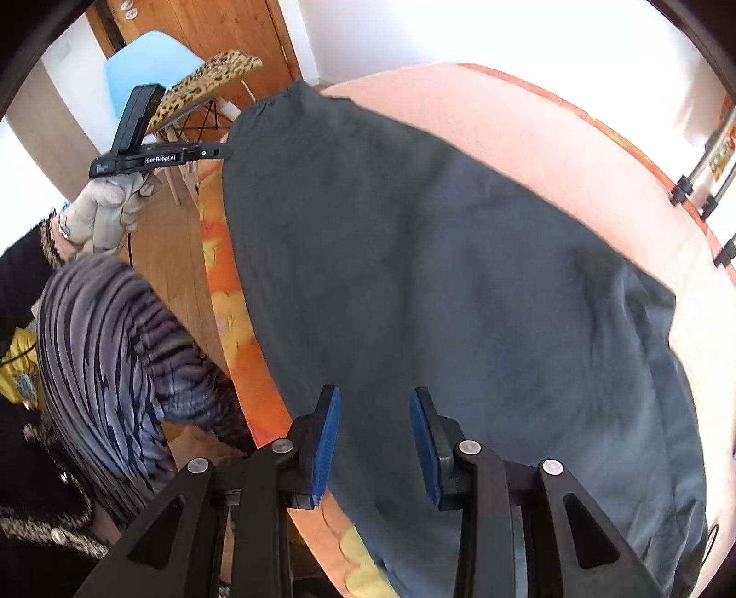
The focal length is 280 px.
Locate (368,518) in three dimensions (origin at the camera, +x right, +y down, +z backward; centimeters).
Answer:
(-0.1, 10.8, -12.4)

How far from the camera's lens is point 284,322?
0.179 meters

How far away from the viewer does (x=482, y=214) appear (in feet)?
0.643

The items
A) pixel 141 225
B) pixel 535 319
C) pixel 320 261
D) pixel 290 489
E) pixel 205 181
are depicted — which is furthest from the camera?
pixel 141 225

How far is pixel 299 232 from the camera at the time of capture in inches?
8.32

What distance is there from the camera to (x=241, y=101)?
90.7 centimetres

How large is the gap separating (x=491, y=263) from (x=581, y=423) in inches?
4.78

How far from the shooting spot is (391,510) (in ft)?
0.408

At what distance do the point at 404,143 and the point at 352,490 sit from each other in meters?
0.300

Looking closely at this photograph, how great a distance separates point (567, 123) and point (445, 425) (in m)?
0.431

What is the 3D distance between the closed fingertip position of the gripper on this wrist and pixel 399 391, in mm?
27

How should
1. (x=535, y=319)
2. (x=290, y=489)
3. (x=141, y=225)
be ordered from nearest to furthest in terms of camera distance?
(x=290, y=489), (x=535, y=319), (x=141, y=225)

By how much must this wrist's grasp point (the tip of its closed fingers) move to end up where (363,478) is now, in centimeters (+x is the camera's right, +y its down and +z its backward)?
(-0.5, 4.9, -0.5)

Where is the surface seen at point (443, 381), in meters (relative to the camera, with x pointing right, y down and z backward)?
(0.040, 0.035, -0.150)

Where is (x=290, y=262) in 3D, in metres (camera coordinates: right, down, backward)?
(-0.058, -0.041, -0.199)

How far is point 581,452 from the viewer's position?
118 millimetres

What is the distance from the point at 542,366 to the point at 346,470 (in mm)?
128

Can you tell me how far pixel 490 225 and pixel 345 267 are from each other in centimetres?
11.3

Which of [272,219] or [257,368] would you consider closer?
[257,368]

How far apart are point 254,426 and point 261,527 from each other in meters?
0.121

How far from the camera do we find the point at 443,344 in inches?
6.25

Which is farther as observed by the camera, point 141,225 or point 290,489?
point 141,225

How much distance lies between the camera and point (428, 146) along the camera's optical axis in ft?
0.793

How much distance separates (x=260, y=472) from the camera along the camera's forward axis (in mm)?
63

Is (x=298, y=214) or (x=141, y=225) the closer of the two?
(x=298, y=214)

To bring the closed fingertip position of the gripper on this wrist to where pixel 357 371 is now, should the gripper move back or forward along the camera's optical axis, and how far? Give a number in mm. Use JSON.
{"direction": "forward", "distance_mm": 30}

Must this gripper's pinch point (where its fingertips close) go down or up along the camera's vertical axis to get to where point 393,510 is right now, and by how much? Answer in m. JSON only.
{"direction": "down", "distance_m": 0.066}
